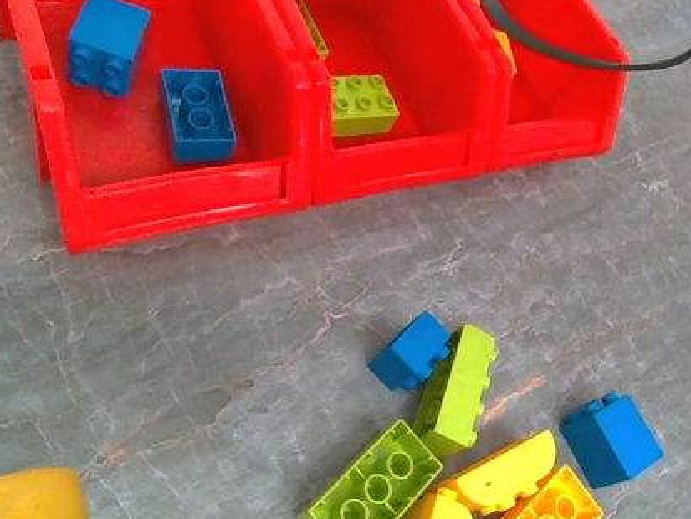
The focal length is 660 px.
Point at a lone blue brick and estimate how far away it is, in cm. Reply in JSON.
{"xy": [613, 437], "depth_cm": 35.5}
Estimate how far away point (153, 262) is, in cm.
32.9
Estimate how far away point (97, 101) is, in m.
0.354
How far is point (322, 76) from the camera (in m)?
0.322
